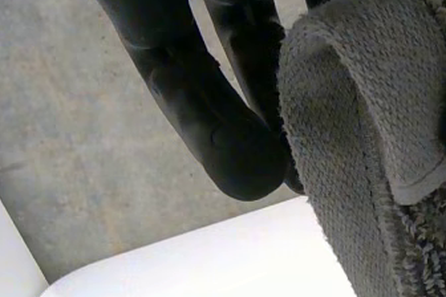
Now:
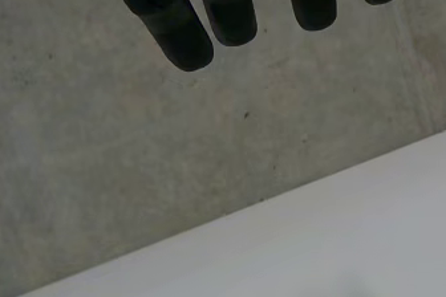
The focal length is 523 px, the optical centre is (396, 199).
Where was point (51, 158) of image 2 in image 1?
[131, 142]
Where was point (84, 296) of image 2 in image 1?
[155, 269]
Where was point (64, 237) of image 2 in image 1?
[138, 213]
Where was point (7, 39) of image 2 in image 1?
[101, 35]
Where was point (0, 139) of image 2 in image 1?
[90, 123]
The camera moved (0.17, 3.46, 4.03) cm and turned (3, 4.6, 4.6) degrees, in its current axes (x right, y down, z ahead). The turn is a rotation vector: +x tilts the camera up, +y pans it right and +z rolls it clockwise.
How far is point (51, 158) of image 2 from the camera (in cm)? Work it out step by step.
Match in image 1: (131, 142)
Lens distortion: too large to triangulate
Estimated depth ≈ 54.1 cm
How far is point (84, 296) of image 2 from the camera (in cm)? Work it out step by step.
Match in image 1: (155, 269)
Lens distortion: small
With the camera's turn undone = (155, 269) rotated by (-3, -4.6, -4.6) degrees = (107, 323)
Parallax in y = 323 − 296 = 27 px
Pixels from centre = 323 − 199 = 124 px
Depth = (focal length × move down − pixels from centre × move ahead) ÷ parallax = (523 × 3.46 − 124 × 4.03) ÷ 27 = (1809.58 − 499.72) ÷ 27 = 1309.86 ÷ 27 = 48.5 cm
